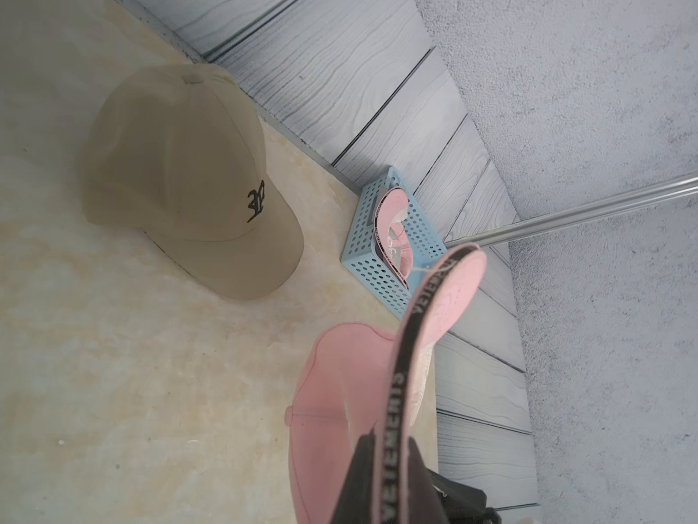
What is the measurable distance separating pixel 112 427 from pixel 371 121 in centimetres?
47.6

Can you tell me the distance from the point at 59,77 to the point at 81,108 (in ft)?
0.083

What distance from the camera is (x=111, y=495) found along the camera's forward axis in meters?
0.256

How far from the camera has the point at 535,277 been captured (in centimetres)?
69.6

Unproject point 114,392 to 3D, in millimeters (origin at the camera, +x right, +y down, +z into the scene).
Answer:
(-203, 108, 272)

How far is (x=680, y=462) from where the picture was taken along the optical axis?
44.9 cm

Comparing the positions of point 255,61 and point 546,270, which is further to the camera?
point 546,270

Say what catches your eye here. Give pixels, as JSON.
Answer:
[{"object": "brim", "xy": [401, 408]}]

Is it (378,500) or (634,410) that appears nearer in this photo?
(378,500)

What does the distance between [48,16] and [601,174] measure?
83.0 centimetres

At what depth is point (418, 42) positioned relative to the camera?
387 mm

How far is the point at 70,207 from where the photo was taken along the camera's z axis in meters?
0.278

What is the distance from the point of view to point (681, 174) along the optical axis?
54.5 centimetres

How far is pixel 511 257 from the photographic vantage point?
2.442 feet

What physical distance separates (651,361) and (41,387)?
34.60 inches

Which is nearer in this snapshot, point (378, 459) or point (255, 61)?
point (378, 459)

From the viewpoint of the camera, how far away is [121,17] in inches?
13.59

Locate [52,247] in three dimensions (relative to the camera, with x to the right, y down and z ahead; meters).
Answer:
(-0.239, -0.010, 0.265)
